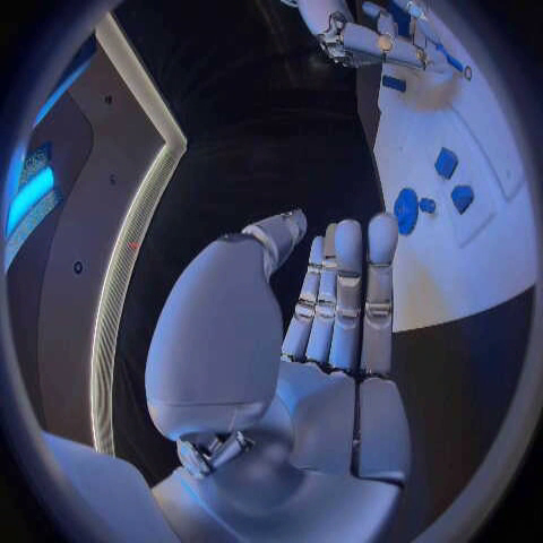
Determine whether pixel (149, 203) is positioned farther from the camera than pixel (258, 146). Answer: Yep.
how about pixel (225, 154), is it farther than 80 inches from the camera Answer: Nope.
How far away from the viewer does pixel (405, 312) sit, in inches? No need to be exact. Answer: 7 inches.
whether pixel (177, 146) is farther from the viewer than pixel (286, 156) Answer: Yep.
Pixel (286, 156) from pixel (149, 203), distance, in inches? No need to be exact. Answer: 46 inches.
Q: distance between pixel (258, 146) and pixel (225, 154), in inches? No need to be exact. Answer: 10 inches.
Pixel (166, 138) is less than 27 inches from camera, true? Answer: Nope.
